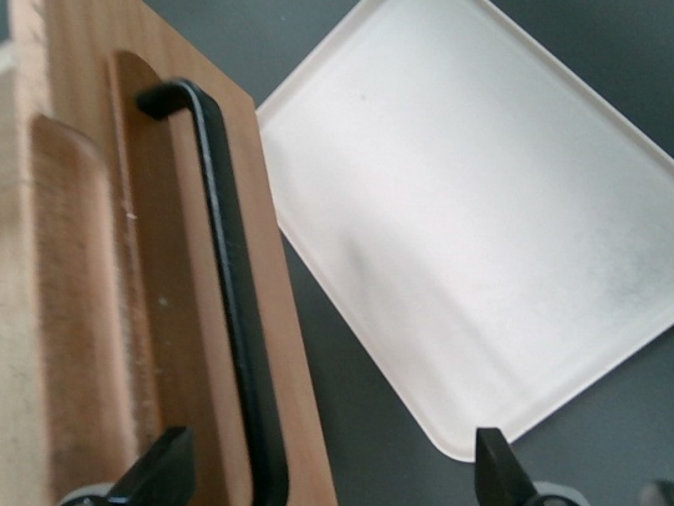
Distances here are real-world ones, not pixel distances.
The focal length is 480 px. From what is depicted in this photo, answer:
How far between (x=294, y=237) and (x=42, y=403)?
1.097 feet

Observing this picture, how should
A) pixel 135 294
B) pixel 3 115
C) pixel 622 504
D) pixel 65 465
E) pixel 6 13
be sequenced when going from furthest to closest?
pixel 6 13 > pixel 622 504 > pixel 3 115 > pixel 135 294 > pixel 65 465

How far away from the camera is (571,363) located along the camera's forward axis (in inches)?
13.66

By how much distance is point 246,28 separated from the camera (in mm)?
526

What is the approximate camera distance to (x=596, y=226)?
1.162 feet

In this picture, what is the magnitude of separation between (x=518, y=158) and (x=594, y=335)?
0.150 meters

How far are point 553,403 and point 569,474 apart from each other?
0.169 feet

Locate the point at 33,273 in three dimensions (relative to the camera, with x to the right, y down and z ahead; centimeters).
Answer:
(-8.8, 0.6, 14.3)

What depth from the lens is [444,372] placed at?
38.4 cm

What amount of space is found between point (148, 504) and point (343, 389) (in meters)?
0.316

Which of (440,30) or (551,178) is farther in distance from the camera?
(440,30)

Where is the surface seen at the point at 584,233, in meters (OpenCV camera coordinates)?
(0.189, -0.015, 0.357)

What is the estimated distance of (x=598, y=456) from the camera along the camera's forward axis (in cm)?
33.0

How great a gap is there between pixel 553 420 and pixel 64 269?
1.104 feet

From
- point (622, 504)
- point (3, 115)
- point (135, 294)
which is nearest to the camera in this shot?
point (135, 294)

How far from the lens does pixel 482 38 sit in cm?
41.4

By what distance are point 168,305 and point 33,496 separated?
0.168m

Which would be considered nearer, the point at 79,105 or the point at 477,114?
the point at 79,105

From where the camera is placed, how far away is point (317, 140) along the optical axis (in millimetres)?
467

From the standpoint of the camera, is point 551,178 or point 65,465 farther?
point 551,178

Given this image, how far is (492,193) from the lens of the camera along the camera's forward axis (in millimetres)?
390

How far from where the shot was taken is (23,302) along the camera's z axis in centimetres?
28.0

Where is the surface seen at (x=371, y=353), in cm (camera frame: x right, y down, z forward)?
(3.0, 8.7, 41.1)
